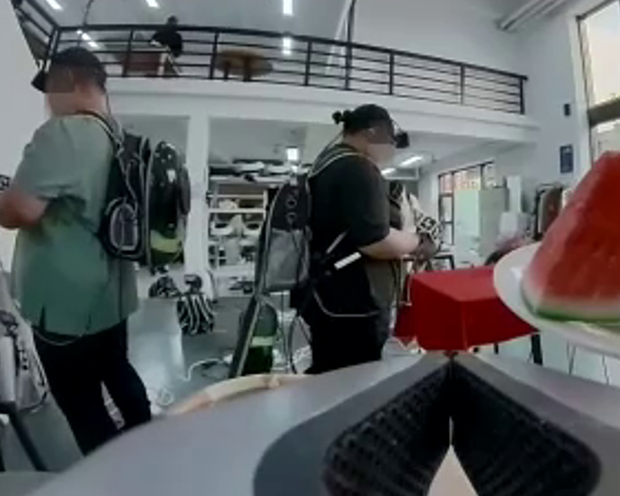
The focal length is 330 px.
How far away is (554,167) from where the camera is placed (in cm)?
421.6

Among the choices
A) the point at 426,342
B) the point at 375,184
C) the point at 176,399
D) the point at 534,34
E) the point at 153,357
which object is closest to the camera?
the point at 375,184

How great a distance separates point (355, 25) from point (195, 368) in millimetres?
5038

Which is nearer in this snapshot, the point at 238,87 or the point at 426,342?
the point at 426,342

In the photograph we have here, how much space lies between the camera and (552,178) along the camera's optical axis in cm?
427.4

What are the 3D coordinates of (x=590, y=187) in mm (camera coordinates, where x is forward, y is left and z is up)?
(97, -105, 21)

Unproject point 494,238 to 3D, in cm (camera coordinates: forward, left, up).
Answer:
(544.6, -326.0, 9.9)

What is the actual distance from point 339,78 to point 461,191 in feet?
11.47

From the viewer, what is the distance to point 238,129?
196.01 inches

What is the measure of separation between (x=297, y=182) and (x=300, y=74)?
4105mm

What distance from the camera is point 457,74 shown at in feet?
15.26

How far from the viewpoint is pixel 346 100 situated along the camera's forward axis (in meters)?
4.42

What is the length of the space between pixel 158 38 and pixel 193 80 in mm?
1125

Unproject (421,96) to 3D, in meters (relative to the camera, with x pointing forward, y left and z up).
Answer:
(4.727, -1.632, 2.379)

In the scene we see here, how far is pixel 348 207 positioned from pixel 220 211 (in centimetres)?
380.5

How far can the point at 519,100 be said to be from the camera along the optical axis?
4.69 metres

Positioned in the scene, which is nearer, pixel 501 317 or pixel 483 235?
pixel 501 317

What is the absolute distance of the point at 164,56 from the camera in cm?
457.3

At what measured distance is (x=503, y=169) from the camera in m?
5.45

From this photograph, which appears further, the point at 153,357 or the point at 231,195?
the point at 231,195

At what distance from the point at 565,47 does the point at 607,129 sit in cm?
157.8

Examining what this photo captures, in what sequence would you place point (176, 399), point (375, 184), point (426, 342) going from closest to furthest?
point (375, 184) → point (426, 342) → point (176, 399)

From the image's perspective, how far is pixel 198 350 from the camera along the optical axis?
9.677 feet
